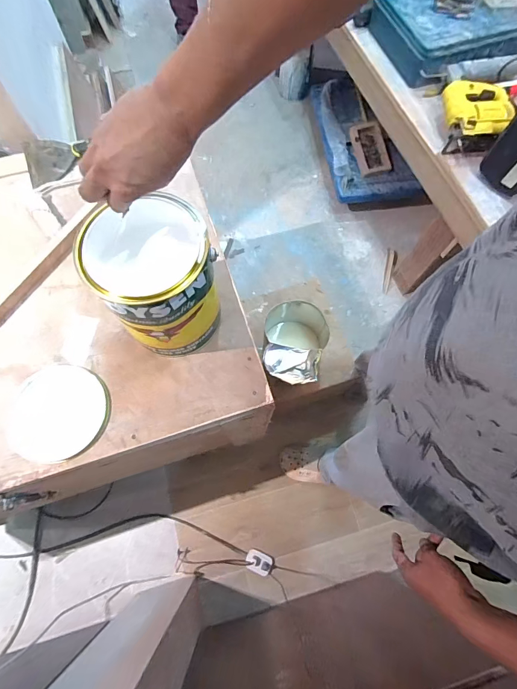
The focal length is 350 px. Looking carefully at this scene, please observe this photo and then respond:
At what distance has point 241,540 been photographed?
45.55 inches

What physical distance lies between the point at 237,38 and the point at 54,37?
1.233 metres

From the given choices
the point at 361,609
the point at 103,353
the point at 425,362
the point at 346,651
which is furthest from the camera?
the point at 361,609

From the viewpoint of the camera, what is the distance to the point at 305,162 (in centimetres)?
175.5

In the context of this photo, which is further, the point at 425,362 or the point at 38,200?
the point at 38,200

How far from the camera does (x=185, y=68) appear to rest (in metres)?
0.288

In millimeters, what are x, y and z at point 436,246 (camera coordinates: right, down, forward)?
(742, -410, 1460)

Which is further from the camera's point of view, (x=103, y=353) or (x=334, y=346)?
(x=334, y=346)

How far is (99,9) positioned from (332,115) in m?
1.531

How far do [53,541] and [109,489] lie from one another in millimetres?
236

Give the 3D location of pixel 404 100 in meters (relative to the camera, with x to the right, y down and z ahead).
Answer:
(0.465, -0.774, 1.119)

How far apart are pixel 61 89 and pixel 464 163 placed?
1263 mm

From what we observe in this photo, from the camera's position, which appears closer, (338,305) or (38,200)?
(38,200)

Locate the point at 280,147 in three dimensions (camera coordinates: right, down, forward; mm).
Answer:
(113, -1014, 1809)

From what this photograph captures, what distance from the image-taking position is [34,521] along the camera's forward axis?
45.88 inches

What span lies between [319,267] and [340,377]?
679 millimetres

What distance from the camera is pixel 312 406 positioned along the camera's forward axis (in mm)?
1293

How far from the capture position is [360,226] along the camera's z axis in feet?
5.327

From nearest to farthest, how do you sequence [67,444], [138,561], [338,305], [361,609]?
[67,444]
[361,609]
[138,561]
[338,305]

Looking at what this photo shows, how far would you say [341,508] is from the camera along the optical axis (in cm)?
121.4

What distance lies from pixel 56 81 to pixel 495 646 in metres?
1.619

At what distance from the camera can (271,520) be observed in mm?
1190

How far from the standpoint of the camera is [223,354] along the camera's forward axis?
59.8 centimetres
